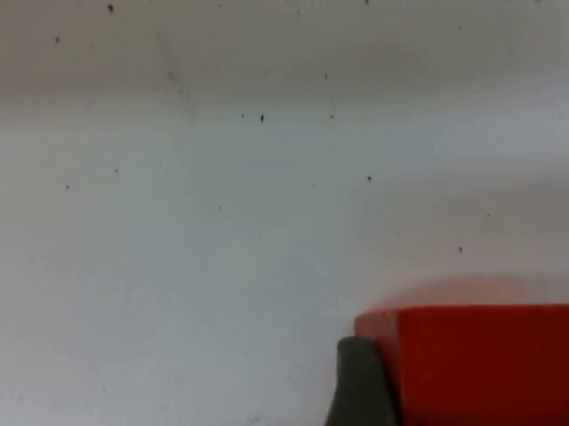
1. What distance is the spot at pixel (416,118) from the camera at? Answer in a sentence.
Looking through the camera, the spot at pixel (416,118) is about 162 mm away.
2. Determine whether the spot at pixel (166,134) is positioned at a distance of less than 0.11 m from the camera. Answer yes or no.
no
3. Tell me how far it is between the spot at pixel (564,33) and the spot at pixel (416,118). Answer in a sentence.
A string stretched from the spot at pixel (564,33) to the spot at pixel (416,118) would measure 57 mm.
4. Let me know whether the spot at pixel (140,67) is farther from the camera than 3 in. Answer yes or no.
yes
